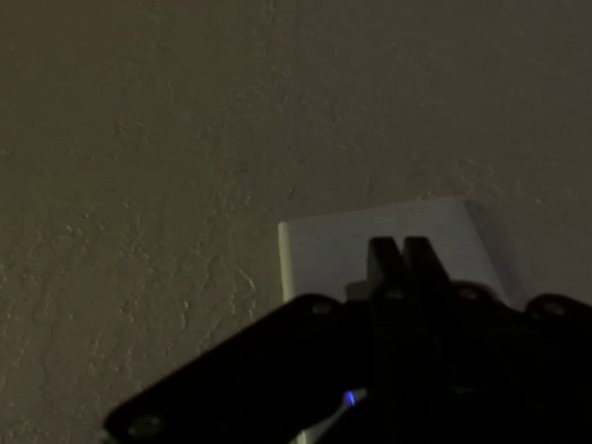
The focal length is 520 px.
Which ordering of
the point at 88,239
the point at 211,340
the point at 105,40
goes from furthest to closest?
the point at 105,40 > the point at 88,239 > the point at 211,340

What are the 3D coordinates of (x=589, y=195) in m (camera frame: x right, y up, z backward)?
(0.126, 0.011, -0.222)

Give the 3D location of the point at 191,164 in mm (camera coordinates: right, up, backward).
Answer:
(-53, 29, -269)

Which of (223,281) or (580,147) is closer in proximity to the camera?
(223,281)

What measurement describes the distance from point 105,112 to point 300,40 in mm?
130

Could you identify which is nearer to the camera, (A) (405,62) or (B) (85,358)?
(B) (85,358)

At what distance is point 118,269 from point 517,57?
0.804 ft

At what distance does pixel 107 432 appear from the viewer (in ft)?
0.267

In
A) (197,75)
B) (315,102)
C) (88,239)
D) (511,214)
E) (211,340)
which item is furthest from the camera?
(197,75)

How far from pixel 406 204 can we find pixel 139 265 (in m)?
0.119

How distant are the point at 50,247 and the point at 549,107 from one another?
25.3 centimetres

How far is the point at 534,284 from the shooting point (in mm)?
195

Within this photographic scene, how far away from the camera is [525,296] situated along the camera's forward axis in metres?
0.192

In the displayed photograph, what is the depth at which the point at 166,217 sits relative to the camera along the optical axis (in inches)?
9.65

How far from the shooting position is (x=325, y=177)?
0.250m

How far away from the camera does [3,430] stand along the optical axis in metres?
0.181

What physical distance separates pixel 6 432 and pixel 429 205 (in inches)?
7.18

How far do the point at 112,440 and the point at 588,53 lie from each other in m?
0.317

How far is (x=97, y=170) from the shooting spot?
0.907 ft

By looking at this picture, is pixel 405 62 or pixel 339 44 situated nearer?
pixel 405 62

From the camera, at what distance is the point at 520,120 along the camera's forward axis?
10.30 inches

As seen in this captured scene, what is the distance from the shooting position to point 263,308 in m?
0.203

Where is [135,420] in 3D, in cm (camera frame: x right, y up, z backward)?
(-2.6, -3.3, -8.6)
